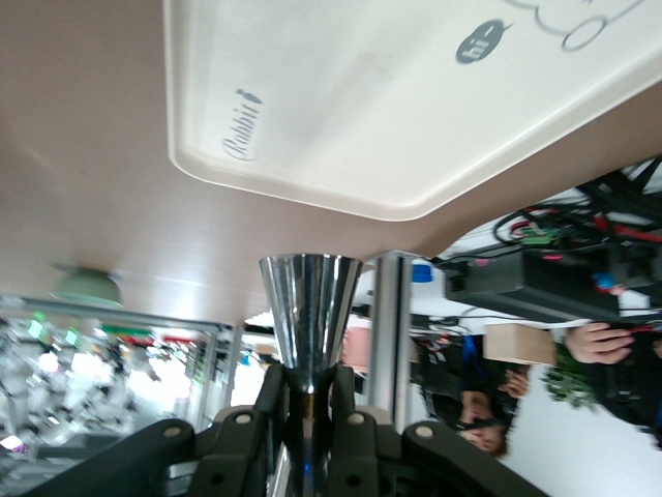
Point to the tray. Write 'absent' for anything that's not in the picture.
[362, 104]
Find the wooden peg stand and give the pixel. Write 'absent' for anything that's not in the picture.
absent
